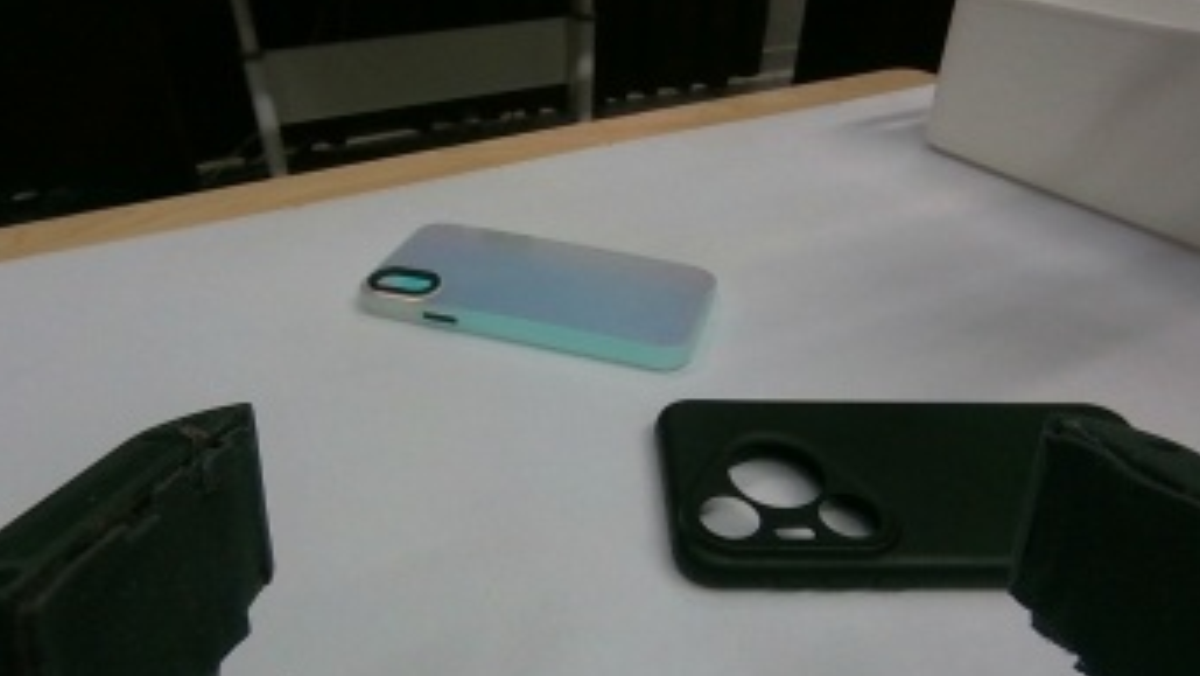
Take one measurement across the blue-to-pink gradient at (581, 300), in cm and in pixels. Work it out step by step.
Actual size: about 14.5 cm
Edges: (387, 261), (706, 325)
Size in the image = sqrt((706 - 387)^2 + (325 - 261)^2) = 325 px
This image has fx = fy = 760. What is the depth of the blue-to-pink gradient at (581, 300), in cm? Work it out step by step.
Depth = focal length * actual size / size in the image = 760 * 14.5 / 325 = 33.9 cm
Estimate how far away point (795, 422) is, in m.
0.258
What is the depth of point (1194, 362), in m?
0.307
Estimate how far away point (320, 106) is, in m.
1.665
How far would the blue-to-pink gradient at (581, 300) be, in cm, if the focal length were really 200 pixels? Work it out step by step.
Depth = focal length * actual size / size in the image = 200 * 14.5 / 325 = 8.9 cm
